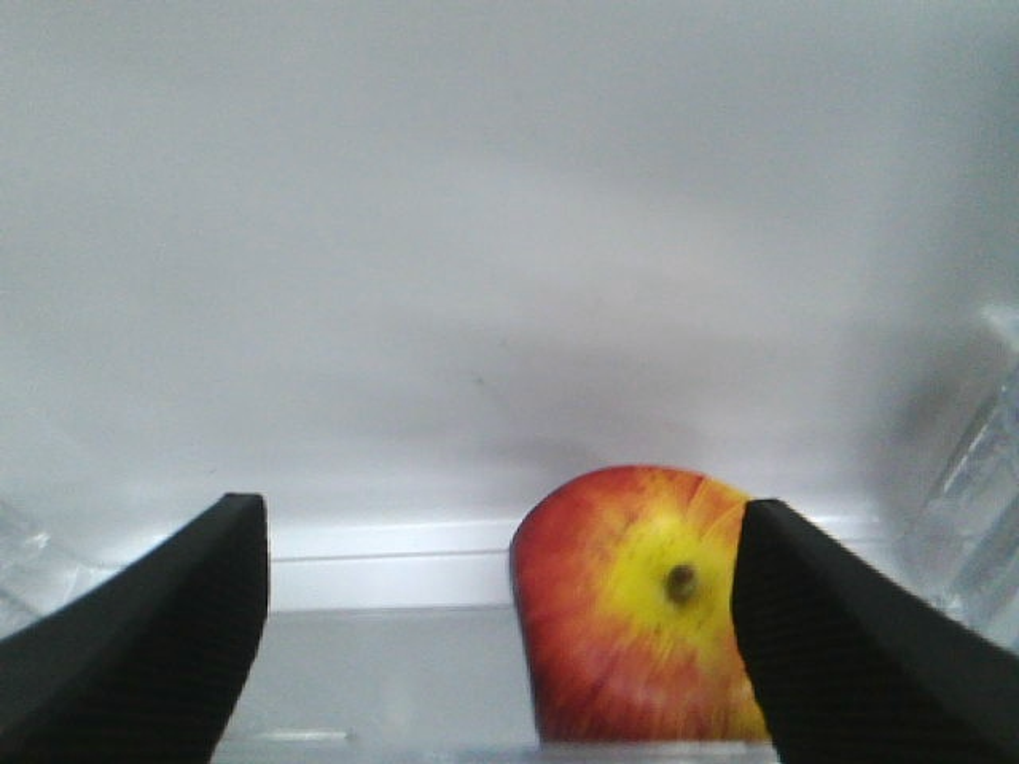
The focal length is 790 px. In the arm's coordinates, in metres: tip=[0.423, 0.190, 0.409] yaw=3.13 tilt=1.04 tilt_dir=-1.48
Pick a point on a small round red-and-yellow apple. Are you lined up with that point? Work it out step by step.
Small round red-and-yellow apple: pixel (637, 611)
Where the gripper would land if lowered vertically: (552, 672)
Offset right in the picture ≈ 0.019 m
Offset up in the picture ≈ 0.010 m
Picture right, in the arm's axes = (cos(yaw), sin(yaw)) = (cos(3.13), sin(3.13)) = (-1.000, 0.012)
Picture up, in the arm's axes = (-sin(yaw), cos(yaw)) = (-0.012, -1.000)
Move = offset right * picture right + offset up * picture up = 0.019 * (-1.000, 0.012) + 0.010 * (-0.012, -1.000) = (-0.019, -0.010) m
New position = tip + move = (0.423, 0.190) + (-0.019, -0.010) = (0.404, 0.180) m
Distance to move = sqrt((-0.019)^2 + (-0.010)^2) = 0.021 m
Lined up (within 0.02 m)? 0.021 >= 0.02, so no
